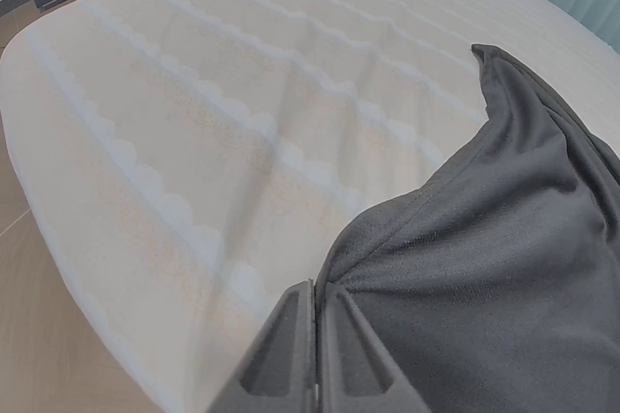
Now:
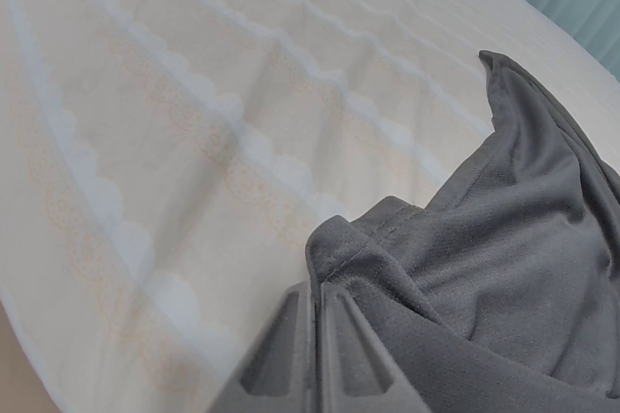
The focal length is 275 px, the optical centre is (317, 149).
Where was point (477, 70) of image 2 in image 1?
[471, 64]
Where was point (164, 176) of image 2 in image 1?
[221, 187]
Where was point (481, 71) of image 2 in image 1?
[474, 64]
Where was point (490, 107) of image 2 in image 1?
[484, 97]
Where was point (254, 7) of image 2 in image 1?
[266, 29]
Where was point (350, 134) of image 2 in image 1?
[364, 136]
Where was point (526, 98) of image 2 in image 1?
[517, 85]
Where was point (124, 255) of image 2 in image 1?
[200, 252]
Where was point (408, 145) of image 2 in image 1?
[413, 141]
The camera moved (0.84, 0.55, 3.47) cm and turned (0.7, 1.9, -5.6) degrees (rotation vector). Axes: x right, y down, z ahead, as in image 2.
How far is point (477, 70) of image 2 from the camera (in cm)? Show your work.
Same point in image 1: (471, 64)
Lens distortion: too large to triangulate
Estimated depth ~ 26.8 cm
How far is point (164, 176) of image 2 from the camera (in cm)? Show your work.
Same point in image 1: (221, 187)
Lens distortion: too large to triangulate
Estimated depth ~ 11.8 cm
